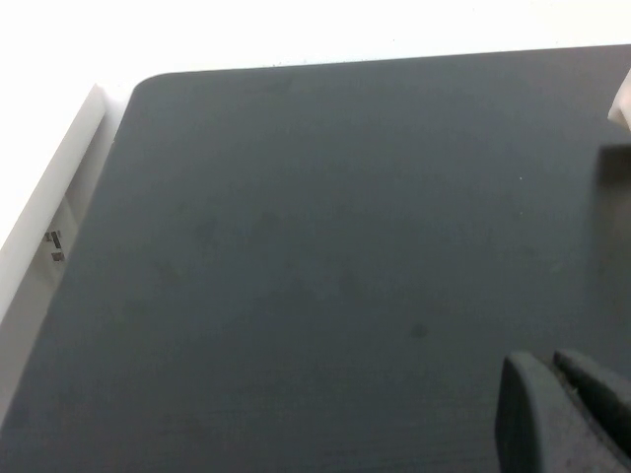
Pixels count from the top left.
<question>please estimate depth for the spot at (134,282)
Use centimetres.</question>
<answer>34.3 centimetres</answer>
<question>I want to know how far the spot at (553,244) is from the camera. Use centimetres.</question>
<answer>35.1 centimetres</answer>
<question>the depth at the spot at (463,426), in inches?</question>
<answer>10.5 inches</answer>
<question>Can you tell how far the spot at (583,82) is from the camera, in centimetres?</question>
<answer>49.9 centimetres</answer>
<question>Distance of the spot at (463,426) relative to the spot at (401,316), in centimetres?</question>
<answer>6.7 centimetres</answer>
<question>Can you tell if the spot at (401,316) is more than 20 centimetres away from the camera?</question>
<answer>yes</answer>
